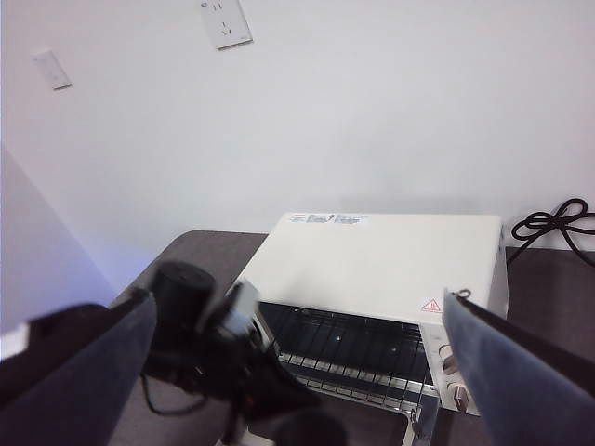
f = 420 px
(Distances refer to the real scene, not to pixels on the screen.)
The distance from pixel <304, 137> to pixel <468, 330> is 77.6 cm.
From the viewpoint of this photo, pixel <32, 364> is 8.3 cm away.
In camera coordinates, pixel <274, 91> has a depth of 82.5 cm.
